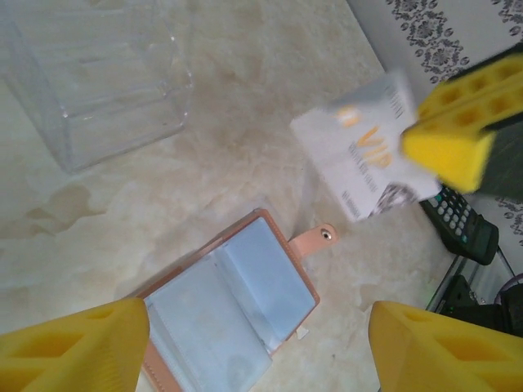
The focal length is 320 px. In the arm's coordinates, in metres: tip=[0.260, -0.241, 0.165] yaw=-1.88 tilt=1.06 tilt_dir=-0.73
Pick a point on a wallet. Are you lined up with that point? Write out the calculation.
Wallet: pixel (224, 308)
Where the gripper would land if it went straight down: (116, 337)
Gap right in the picture: about 0.071 m
Gap up in the picture: about 0.023 m
Picture right, in the arm's axes = (cos(yaw), sin(yaw)) = (cos(-1.88), sin(-1.88)) = (-0.304, -0.953)
Picture up, in the arm's axes = (-sin(yaw), cos(yaw)) = (0.953, -0.304)
Move = gap right * picture right + gap up * picture up = 0.071 * (-0.304, -0.953) + 0.023 * (0.953, -0.304) = (0.000, -0.075) m
Target = tip + move = (0.260, -0.241) + (0.000, -0.075) = (0.260, -0.316) m
Length of the move = sqrt(0.000^2 + (-0.075)^2) = 0.075 m
Lined up (within 0.02 m)? 0.075 >= 0.02, so no
